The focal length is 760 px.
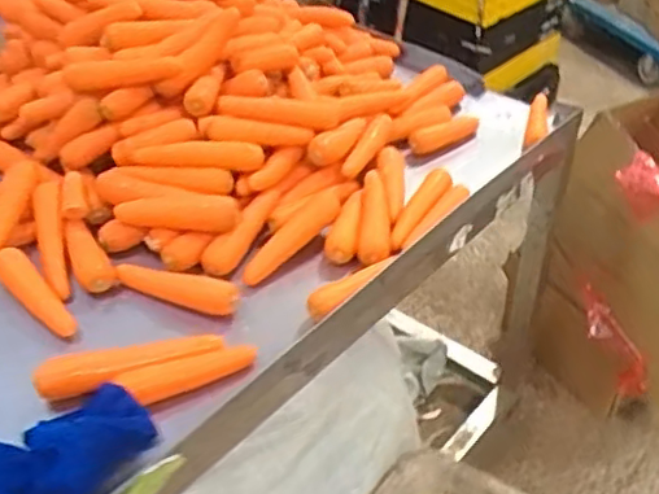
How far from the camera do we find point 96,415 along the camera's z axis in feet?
2.78

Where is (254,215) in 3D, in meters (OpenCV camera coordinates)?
(-0.104, -0.045, 1.158)

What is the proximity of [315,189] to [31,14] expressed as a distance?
0.61 metres

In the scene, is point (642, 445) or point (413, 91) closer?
point (413, 91)

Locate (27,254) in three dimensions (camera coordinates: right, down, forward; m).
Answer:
(-0.417, 0.013, 1.153)

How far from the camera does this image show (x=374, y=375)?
1.60m

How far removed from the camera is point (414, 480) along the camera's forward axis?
151.5 cm

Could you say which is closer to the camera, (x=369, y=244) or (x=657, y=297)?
(x=369, y=244)

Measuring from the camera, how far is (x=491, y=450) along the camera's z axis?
1869 mm

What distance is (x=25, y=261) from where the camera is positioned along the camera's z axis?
3.627ft

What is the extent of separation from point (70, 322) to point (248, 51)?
1.835ft

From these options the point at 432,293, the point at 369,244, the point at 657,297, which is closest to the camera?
the point at 369,244

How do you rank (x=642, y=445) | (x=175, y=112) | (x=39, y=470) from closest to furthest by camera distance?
1. (x=39, y=470)
2. (x=175, y=112)
3. (x=642, y=445)

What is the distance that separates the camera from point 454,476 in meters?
1.52

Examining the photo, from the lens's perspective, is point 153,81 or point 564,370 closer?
point 153,81

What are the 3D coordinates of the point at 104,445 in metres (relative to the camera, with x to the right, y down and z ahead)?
(-0.227, 0.207, 0.823)

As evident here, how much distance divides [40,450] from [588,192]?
3.945 ft

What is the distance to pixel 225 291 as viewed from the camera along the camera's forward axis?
1.04 metres

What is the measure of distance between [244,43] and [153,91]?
184mm

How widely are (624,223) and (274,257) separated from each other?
87.4 cm

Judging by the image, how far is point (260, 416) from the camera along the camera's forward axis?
3.061 ft

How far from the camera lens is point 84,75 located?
50.08 inches

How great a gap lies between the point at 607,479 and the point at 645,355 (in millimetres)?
368
